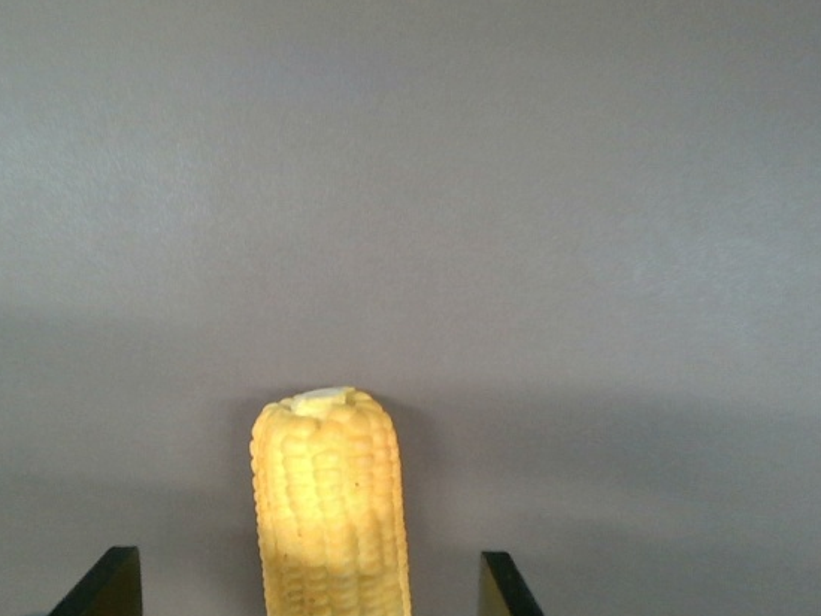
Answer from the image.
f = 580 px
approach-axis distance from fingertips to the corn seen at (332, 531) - 0.015m
